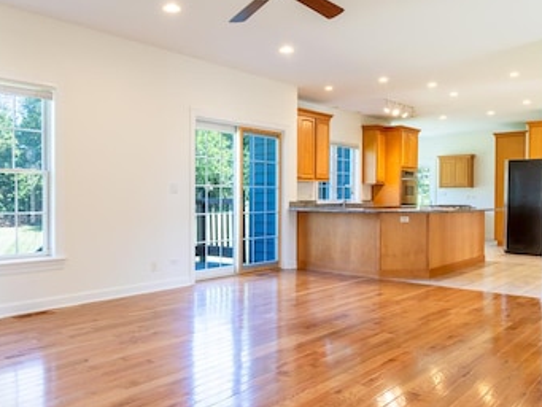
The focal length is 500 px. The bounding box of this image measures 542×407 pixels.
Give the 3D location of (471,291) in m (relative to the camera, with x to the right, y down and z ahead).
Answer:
(2.36, 1.05, 6.08)

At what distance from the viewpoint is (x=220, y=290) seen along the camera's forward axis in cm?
592

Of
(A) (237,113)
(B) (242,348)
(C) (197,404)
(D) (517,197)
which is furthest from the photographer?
(D) (517,197)

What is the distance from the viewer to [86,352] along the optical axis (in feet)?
11.4

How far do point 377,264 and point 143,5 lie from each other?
4.49 meters

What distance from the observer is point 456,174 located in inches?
502

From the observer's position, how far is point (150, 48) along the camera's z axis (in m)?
5.75

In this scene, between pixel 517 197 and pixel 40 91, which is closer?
pixel 40 91

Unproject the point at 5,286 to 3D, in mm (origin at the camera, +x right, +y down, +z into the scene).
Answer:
(-2455, 772, 4503)

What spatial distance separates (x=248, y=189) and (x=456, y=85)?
3.48 meters

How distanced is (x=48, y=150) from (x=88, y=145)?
41 centimetres

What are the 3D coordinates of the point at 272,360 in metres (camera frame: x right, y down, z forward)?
(0.01, 1.06, 3.39)

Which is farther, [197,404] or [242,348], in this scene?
[242,348]

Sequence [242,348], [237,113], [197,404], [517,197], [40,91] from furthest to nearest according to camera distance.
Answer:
[517,197], [237,113], [40,91], [242,348], [197,404]

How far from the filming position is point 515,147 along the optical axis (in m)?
11.5

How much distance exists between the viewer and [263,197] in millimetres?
7517

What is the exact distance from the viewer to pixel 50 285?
4830mm

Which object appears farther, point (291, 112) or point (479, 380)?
point (291, 112)

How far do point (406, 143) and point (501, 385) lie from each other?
8.25 meters

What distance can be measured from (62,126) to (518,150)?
9913 mm

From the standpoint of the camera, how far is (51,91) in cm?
484

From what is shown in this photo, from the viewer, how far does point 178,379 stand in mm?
2987

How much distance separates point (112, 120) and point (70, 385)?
325 centimetres
